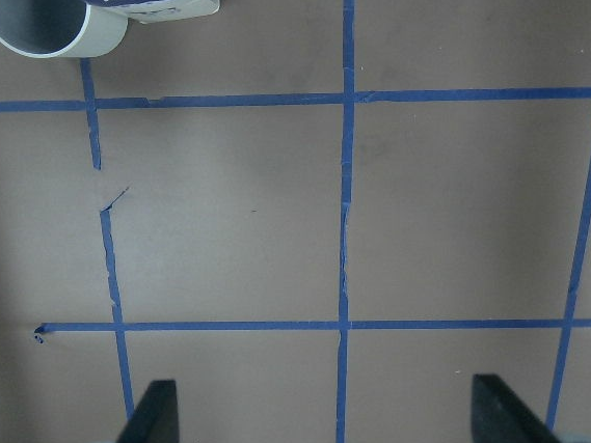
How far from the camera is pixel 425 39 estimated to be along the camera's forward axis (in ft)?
1.420

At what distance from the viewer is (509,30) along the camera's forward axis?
429mm

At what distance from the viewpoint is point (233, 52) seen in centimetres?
43.9

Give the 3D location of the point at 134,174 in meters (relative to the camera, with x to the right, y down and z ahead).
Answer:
(-0.161, -0.047, 0.476)

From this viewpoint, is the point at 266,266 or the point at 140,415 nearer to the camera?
the point at 140,415

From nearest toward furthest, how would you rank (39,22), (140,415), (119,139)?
1. (140,415)
2. (39,22)
3. (119,139)

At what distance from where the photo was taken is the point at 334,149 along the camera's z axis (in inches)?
18.32

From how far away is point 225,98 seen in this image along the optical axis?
17.78 inches

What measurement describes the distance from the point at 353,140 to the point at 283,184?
0.081 meters

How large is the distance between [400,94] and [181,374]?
1.257 ft

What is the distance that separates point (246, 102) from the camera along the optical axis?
0.452 meters

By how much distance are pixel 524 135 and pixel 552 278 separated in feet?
0.514

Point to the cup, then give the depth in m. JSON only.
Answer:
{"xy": [46, 11], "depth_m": 0.414}

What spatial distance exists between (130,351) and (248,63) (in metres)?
0.339

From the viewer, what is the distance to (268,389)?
1.810ft

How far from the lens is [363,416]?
561mm

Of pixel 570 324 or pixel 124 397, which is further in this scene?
pixel 124 397

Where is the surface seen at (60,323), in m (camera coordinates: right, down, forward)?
(-0.259, 0.113, 0.530)
